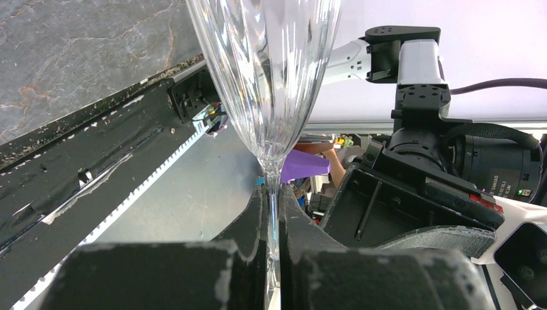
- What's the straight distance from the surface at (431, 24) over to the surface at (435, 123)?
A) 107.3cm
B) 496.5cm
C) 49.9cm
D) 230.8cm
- C)
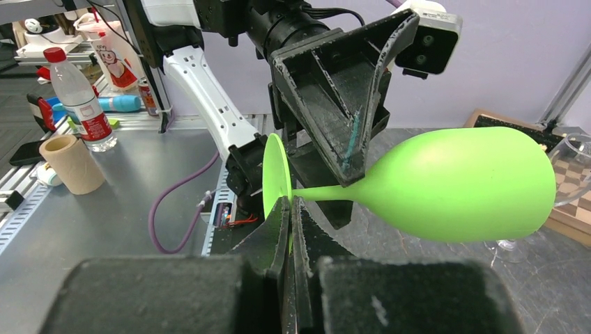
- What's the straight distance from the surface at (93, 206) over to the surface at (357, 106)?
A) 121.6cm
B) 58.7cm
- B)
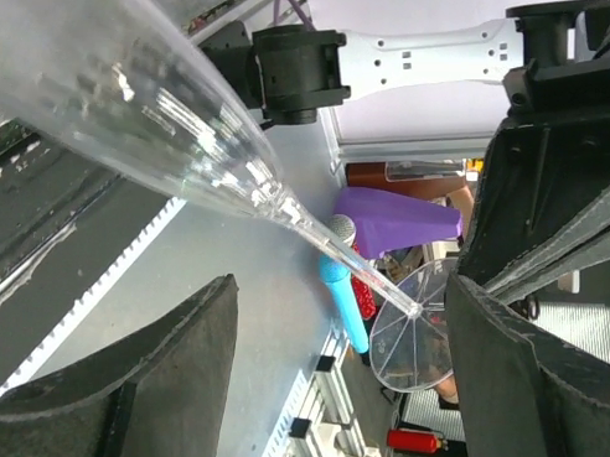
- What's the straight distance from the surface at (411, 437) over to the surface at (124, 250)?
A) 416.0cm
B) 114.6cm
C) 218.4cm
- A)
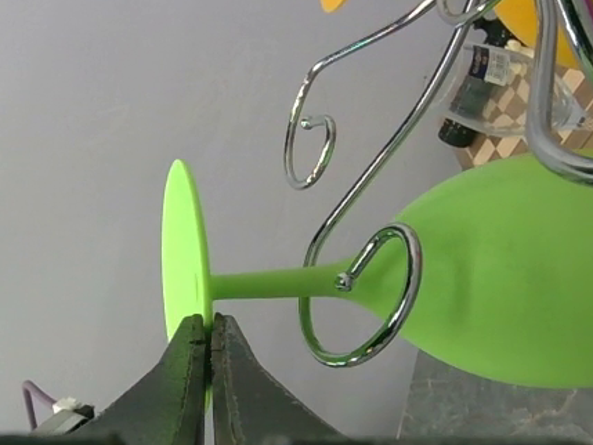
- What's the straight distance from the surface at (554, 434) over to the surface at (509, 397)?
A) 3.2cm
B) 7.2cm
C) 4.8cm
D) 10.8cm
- B)
